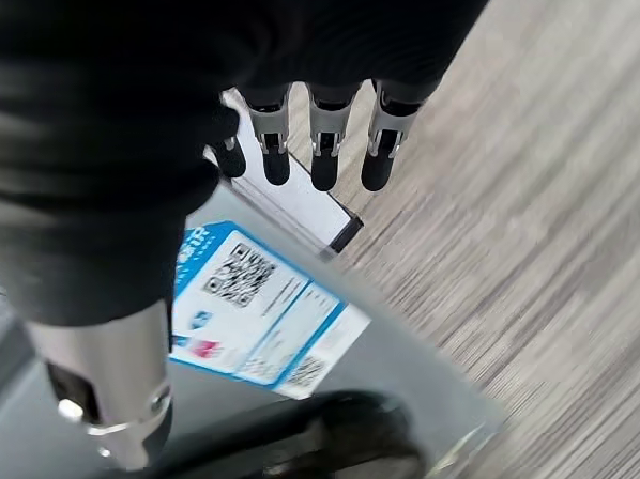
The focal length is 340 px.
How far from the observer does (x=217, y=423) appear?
0.519 ft

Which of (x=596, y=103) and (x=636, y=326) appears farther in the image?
(x=596, y=103)

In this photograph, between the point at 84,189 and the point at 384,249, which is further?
the point at 384,249

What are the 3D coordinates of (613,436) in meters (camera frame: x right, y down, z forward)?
(0.436, 0.294, 0.506)

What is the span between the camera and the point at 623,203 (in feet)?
2.092

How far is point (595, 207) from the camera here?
66.0 centimetres

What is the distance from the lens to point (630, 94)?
720 mm

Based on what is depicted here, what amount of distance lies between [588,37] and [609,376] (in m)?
0.755

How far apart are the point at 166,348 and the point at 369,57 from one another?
74 mm

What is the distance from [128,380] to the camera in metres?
0.059

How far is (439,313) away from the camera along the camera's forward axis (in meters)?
0.722

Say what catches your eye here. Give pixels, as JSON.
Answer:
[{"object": "blue-edged label", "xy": [260, 314]}]

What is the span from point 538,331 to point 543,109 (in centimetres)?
51.0

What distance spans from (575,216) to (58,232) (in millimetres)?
811

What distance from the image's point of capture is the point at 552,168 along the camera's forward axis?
2.421ft

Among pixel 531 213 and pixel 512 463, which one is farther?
pixel 531 213

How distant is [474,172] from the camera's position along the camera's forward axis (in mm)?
835

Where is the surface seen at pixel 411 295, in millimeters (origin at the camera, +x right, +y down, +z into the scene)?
(207, 128, 775)
